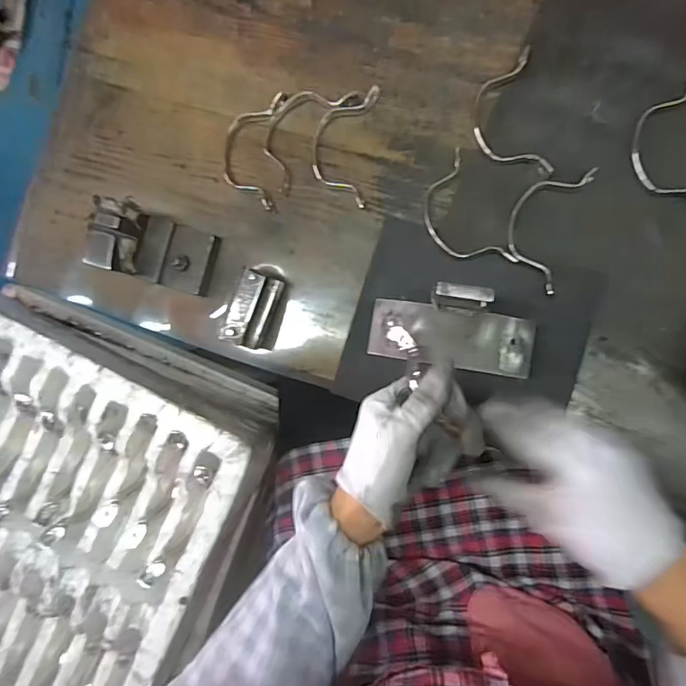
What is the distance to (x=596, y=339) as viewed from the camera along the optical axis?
17.21 inches

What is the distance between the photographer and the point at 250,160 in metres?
0.484

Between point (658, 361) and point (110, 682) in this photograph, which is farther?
point (110, 682)

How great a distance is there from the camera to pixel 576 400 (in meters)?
0.439

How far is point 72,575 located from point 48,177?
403 mm

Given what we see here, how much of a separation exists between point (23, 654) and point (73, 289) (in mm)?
379

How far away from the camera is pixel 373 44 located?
0.479 m

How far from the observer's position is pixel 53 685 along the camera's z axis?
468 millimetres

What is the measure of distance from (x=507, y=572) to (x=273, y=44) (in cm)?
57.3

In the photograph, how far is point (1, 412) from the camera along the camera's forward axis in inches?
19.61

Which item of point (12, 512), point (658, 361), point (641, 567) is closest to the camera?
point (641, 567)

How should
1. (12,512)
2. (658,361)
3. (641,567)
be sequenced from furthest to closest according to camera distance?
1. (12,512)
2. (658,361)
3. (641,567)

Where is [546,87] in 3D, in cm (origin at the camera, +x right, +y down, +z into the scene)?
(19.0, -23.9, 44.8)

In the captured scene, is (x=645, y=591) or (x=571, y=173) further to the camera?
(x=571, y=173)

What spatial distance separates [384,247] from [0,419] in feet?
1.424

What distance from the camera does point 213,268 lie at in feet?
1.581

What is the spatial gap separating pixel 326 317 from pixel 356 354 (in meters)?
0.047

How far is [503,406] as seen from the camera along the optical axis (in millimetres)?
355

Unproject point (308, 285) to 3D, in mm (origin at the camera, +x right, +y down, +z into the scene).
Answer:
(-35, -57, 476)

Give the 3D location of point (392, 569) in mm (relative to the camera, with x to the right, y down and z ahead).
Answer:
(49, 225, 474)

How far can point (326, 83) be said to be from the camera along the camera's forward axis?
19.12 inches

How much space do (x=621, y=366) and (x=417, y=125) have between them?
0.978 ft
